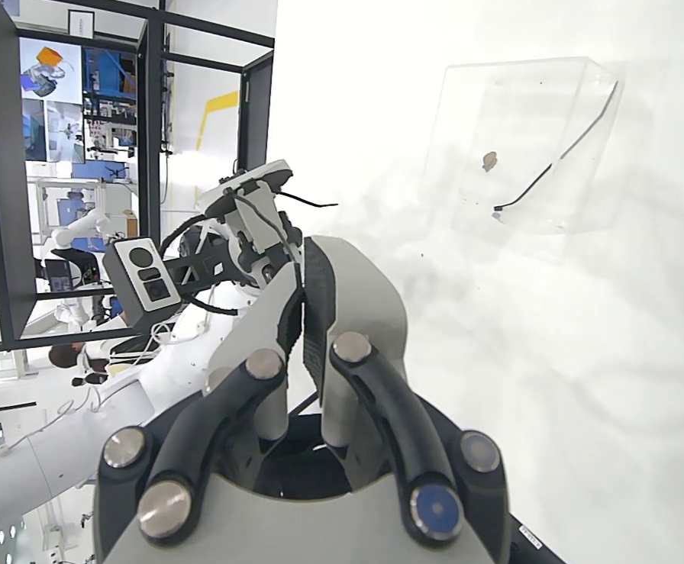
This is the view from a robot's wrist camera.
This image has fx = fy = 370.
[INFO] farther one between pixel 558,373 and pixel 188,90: pixel 188,90
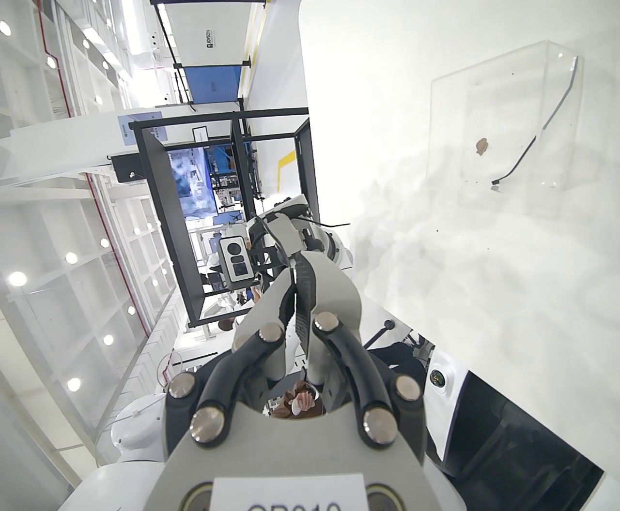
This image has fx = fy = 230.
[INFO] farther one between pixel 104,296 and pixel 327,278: pixel 104,296
